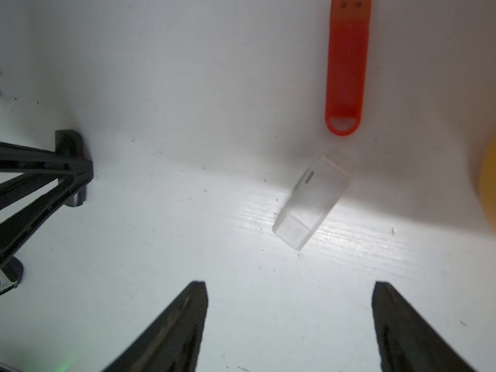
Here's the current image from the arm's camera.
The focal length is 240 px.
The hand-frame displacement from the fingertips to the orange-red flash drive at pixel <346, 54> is 27 mm right, 81 mm up and 50 mm forward.
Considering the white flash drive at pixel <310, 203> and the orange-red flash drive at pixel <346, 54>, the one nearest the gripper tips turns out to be the white flash drive.
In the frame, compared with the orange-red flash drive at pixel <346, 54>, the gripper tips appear lower.
